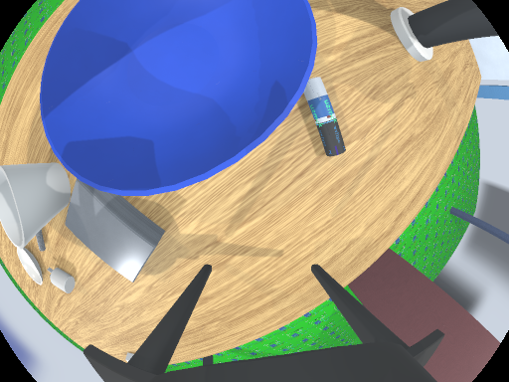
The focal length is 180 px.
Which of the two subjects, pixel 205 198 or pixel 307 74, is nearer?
pixel 307 74

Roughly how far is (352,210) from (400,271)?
153.3 centimetres

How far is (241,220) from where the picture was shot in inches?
6.09

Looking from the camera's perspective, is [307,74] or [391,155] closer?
[307,74]

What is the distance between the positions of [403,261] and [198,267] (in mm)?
1680

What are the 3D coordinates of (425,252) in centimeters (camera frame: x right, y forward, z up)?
(236.9, 158.1, -84.5)

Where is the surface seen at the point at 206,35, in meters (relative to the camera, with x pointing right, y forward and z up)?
(-0.039, 0.103, 0.125)

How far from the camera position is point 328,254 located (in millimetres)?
184

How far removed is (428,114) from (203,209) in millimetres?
325

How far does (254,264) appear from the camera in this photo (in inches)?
6.71

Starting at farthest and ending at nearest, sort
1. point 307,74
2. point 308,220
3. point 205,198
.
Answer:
point 308,220, point 205,198, point 307,74

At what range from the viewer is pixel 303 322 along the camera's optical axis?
54.87 inches

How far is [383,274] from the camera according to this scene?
1125 mm

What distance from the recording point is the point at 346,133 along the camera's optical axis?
0.487 feet

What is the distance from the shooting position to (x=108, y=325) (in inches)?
6.81

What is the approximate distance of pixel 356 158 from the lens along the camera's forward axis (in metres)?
0.16

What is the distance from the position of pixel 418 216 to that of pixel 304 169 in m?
2.02

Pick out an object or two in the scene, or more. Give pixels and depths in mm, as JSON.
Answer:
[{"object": "battery", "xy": [324, 116], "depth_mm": 124}, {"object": "block", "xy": [113, 229], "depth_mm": 109}, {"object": "bowl", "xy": [171, 86], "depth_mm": 112}]
